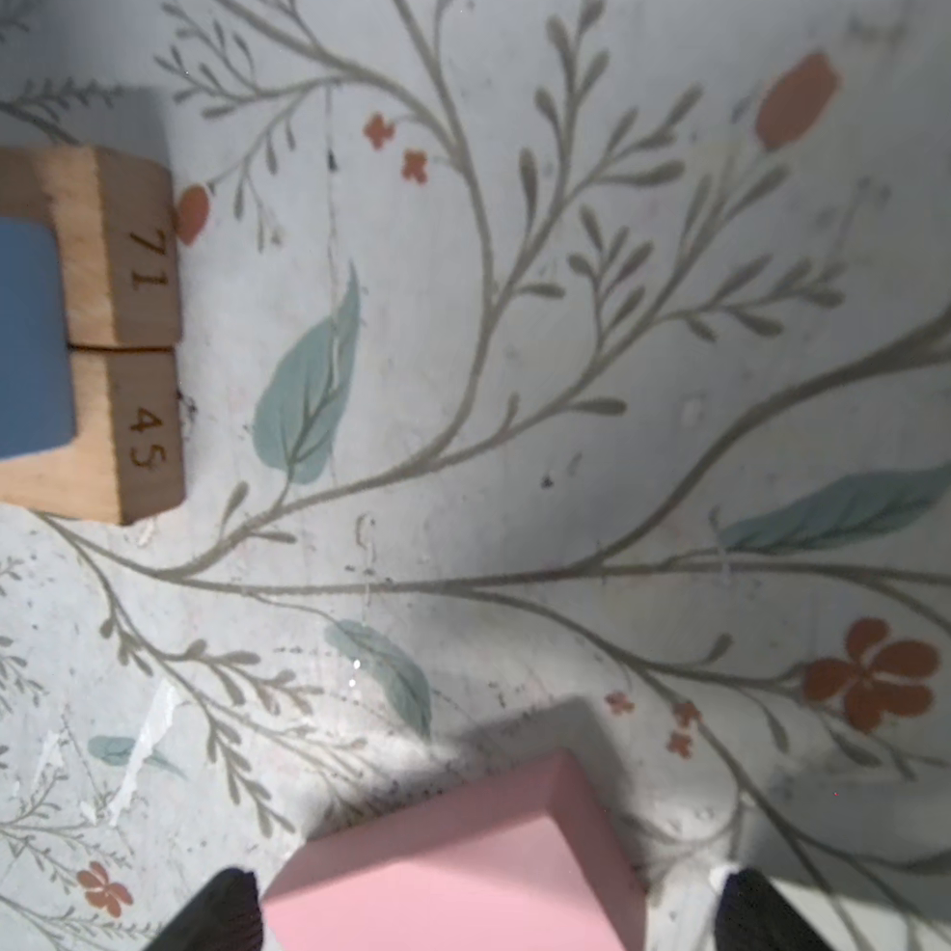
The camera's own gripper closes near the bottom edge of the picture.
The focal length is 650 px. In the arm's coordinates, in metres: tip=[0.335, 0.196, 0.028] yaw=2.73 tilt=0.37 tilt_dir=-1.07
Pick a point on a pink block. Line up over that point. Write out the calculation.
Pink block: at (453, 898)
Spot straight below the gripper: (493, 880)
Offset right in the picture ≈ -0.007 m
Offset up in the picture ≈ -0.005 m
Picture right, in the arm's axes = (cos(yaw), sin(yaw)) = (cos(2.73), sin(2.73)) = (-0.916, 0.400)
Picture up, in the arm's axes = (-sin(yaw), cos(yaw)) = (-0.400, -0.916)
Move = offset right · picture right + offset up · picture up = -0.007 · (-0.916, 0.400) + (-0.005) · (-0.400, -0.916) = (0.008, 0.002) m
New position = tip + move = (0.335, 0.196) + (0.008, 0.002) = (0.343, 0.198) m
Length of the move = √(0.008² + 0.002²) = 0.008 m
Lined up before moving (within 0.02 m)? 0.008 < 0.02, so yes
